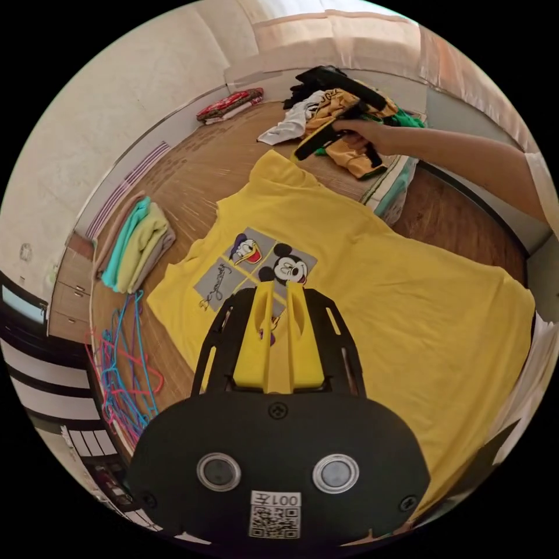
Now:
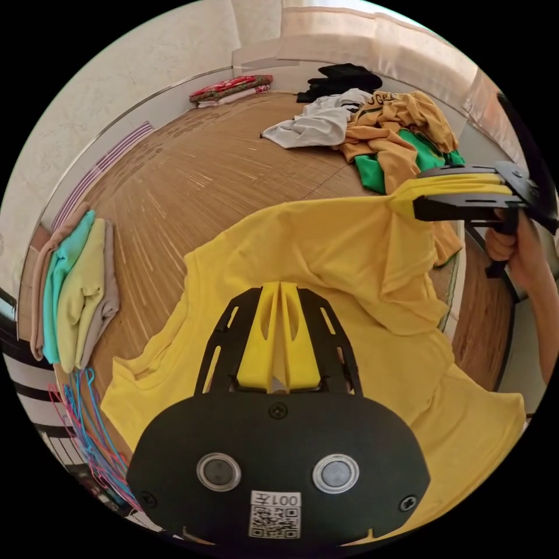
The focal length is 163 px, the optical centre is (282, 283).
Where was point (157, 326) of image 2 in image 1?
[202, 237]
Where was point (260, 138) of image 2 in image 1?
[256, 142]
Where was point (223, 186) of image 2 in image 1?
[236, 172]
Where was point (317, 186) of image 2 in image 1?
[288, 161]
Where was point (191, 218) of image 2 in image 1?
[220, 190]
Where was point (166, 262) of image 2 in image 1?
[207, 211]
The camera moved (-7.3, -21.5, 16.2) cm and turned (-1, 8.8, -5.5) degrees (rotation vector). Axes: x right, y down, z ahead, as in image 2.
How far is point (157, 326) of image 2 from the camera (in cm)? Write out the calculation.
Same point in image 1: (202, 237)
Lens distortion: too large to triangulate
Depth: about 19.7 cm
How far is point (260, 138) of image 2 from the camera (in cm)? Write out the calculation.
Same point in image 1: (256, 142)
Lens distortion: too large to triangulate
Depth: about 37.5 cm
